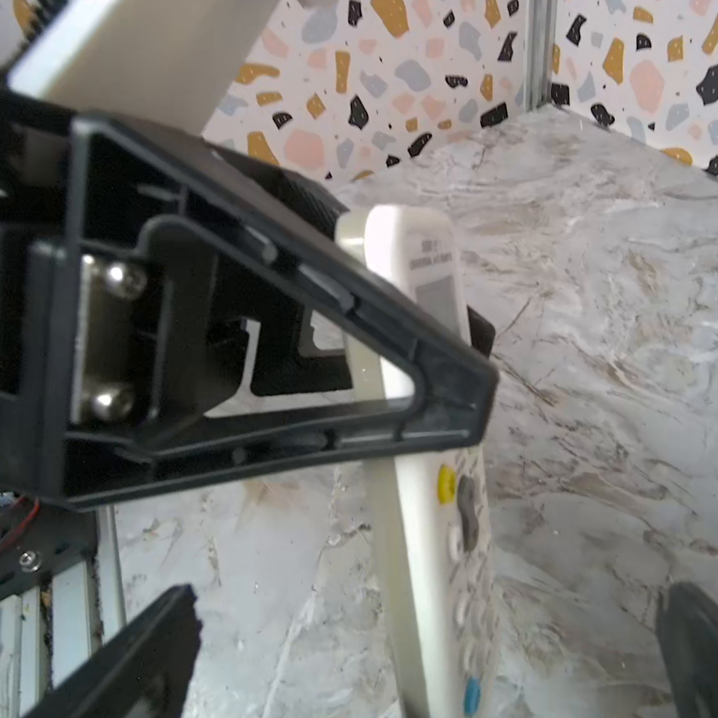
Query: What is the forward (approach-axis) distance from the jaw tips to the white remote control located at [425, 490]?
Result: 0.015m
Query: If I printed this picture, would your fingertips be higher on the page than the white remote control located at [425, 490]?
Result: no
